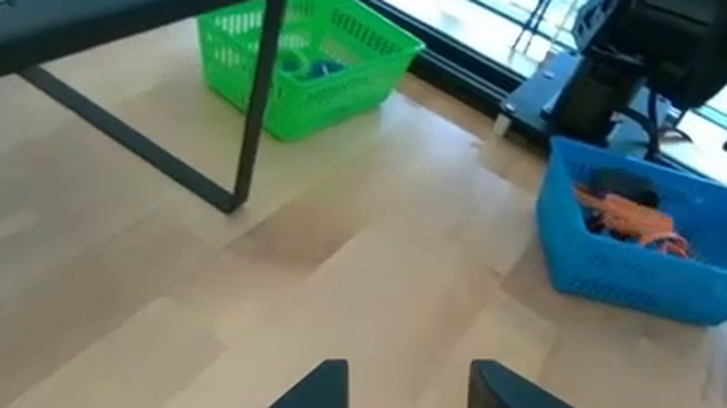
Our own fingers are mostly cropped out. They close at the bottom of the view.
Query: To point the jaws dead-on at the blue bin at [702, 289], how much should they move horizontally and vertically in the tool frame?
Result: right: 21.8 cm, down: 9.0 cm
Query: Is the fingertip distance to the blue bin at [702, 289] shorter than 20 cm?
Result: no
